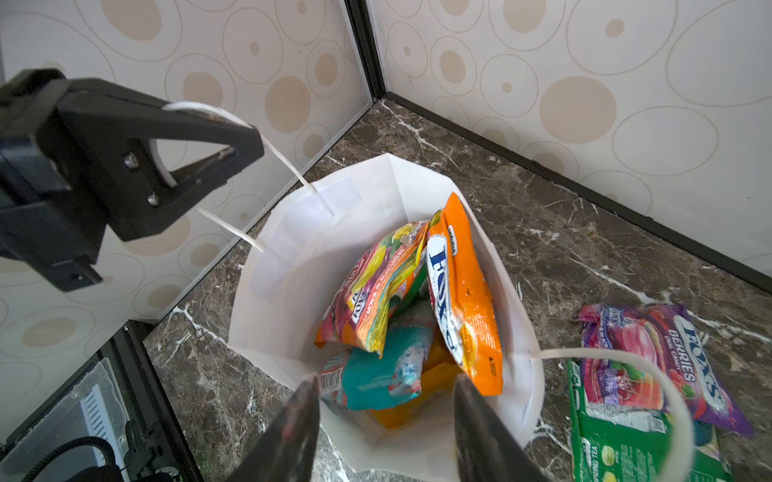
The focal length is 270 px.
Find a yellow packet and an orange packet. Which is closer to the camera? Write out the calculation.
Yellow packet: pixel (376, 292), depth: about 22.3 cm
Orange packet: pixel (463, 300), depth: about 19.3 cm
Depths: 19.3 < 22.3
Closer to the camera: orange packet
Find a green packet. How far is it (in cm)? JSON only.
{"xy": [626, 451], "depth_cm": 29.5}
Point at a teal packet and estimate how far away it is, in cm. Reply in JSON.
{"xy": [376, 376], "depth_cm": 21.3}
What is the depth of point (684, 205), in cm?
39.3
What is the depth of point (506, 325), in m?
0.186
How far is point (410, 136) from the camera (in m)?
0.584
